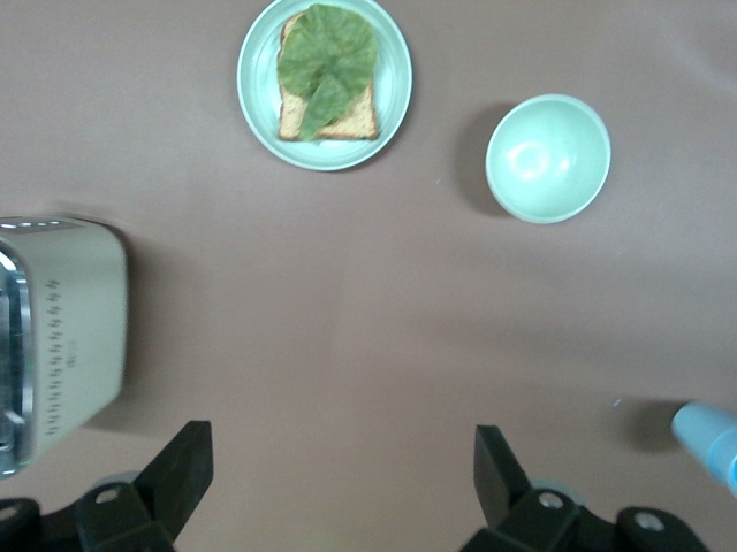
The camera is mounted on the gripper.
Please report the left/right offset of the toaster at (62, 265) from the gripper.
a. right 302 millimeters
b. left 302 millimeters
b
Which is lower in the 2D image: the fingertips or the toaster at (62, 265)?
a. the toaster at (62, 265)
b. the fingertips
b
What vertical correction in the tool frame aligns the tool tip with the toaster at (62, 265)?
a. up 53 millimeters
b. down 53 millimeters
a
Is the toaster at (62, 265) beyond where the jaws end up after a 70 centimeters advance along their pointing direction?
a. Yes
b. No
b
